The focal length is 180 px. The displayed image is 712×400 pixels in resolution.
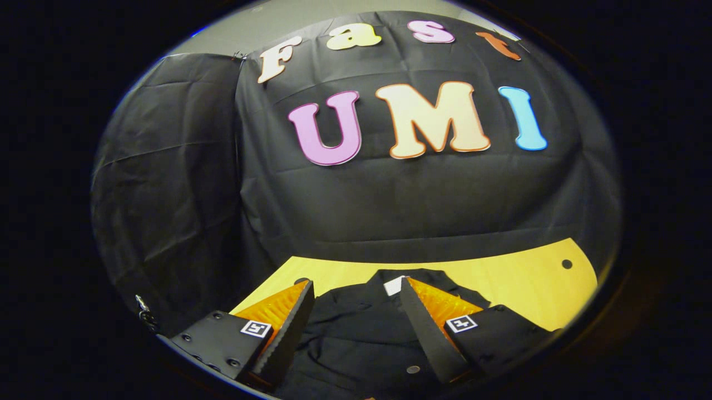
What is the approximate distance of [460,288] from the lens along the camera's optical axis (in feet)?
1.120

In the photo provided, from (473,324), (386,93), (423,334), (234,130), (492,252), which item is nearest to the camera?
(473,324)

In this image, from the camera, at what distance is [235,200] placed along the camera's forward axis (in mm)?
805

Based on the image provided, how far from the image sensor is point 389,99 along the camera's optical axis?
1.629 feet

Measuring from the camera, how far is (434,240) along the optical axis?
66.1cm

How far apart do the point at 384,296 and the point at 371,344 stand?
147mm

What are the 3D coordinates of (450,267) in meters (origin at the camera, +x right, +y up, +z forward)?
(0.269, -0.155, 0.434)

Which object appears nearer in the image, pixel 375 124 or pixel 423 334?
pixel 423 334

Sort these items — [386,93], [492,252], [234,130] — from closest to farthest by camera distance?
[386,93], [492,252], [234,130]

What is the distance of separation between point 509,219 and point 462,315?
2.354 feet

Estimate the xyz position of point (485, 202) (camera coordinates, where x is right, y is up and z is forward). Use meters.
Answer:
(0.489, 0.063, 0.539)

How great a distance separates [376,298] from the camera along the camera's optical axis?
0.386 meters

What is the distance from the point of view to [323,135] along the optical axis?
626 millimetres

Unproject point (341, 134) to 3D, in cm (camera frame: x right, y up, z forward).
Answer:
(-3.8, 34.2, 60.5)

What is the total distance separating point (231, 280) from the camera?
708 mm

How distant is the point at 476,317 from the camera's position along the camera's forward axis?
2.57 inches

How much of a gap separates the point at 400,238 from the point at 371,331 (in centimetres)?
46.4

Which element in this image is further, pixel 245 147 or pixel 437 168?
pixel 245 147

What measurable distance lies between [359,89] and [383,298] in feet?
2.436

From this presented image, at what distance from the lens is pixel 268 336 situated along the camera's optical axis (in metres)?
0.063

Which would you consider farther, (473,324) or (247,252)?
(247,252)

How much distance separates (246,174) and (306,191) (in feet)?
1.188

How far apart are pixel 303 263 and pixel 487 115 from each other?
0.891 meters
